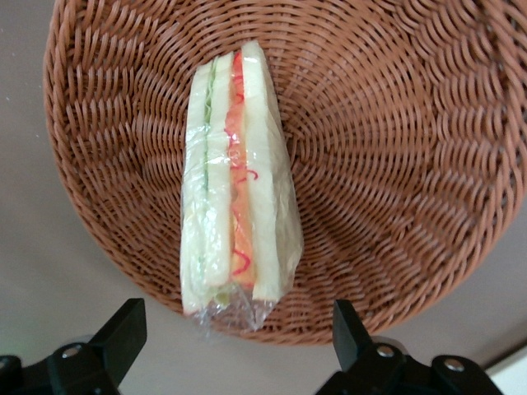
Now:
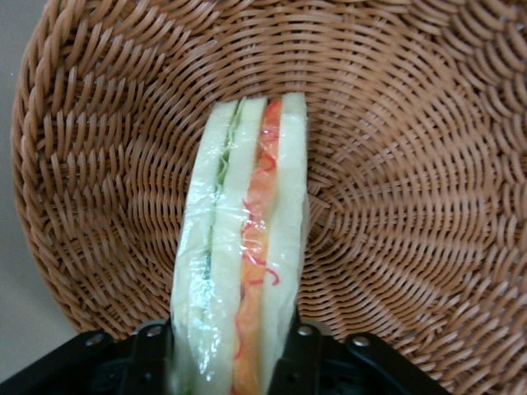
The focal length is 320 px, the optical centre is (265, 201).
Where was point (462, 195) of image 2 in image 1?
[398, 104]
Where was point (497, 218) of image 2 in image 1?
[435, 119]
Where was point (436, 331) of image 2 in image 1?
[406, 227]
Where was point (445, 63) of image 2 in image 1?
out of view
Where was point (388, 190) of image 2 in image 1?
[334, 111]
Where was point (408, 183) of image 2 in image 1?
[349, 102]
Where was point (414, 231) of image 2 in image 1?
[365, 143]
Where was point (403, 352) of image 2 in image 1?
[383, 251]
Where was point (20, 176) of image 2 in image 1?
[58, 154]
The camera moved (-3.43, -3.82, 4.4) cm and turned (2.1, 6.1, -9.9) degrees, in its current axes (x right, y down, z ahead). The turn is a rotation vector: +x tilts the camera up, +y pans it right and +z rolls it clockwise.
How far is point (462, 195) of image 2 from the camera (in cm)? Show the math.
Same point in image 1: (398, 104)
Lens distortion: small
Corrected for the turn = (398, 104) rotated by (-2.1, -6.1, 9.9) degrees = (372, 140)
Shift in x = 372 − 462 = -90 px
Pixels from centre = 372 − 265 = 107 px
Depth = (focal length × move right − pixels from centre × move ahead) / shift = (320 × (-3.43) − 107 × 4.4) / (-90) = (-1097.6 − 470.8) / (-90) = -1568.4 / (-90) = 17.4 cm
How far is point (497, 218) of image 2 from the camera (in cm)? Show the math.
Same point in image 1: (435, 119)
Lens distortion: small
Corrected for the turn = (435, 119) rotated by (-2.1, -6.1, 9.9) degrees = (402, 161)
Shift in x = 402 − 497 = -95 px
Pixels from centre = 402 − 265 = 137 px
Depth = (focal length × move right − pixels from centre × move ahead) / shift = (320 × (-3.43) − 137 × 4.4) / (-95) = (-1097.6 − 602.8) / (-95) = -1700.4 / (-95) = 17.9 cm
